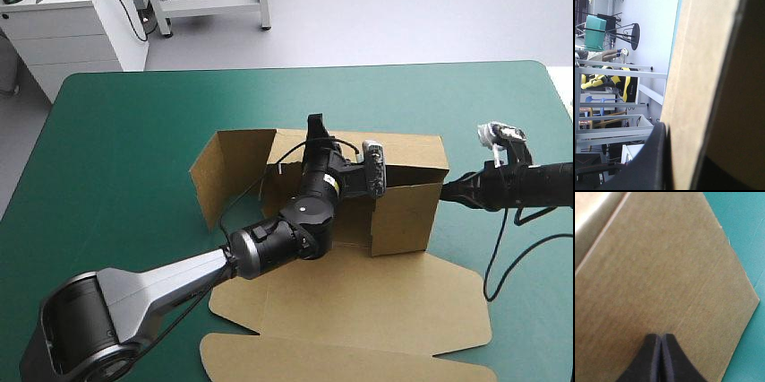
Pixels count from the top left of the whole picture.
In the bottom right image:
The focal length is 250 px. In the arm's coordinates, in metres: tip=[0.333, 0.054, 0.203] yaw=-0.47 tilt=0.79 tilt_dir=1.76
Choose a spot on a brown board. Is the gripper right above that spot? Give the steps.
Brown board: at (648, 277)
Where the gripper would land: (704, 351)
Error right in the picture ≈ 0.011 m (as if seen from straight overhead; perspective puts the point's pixel left of the landing spot)
Error up in the picture ≈ 0.030 m
Picture right, in the arm's axes = (cos(yaw), sin(yaw)) = (cos(-0.47), sin(-0.47)) = (0.892, -0.453)
Picture up, in the arm's axes = (-sin(yaw), cos(yaw)) = (0.453, 0.892)
Move = error right × picture right + error up × picture up = 0.011 × (0.892, -0.453) + 0.030 × (0.453, 0.892) = (0.023, 0.022) m
New position = tip + move = (0.333, 0.054) + (0.023, 0.022) = (0.356, 0.076) m
Length of the move = √(0.023² + 0.022²) = 0.032 m
Lined up (within 0.02 m)? 0.032 ≥ 0.02, so no
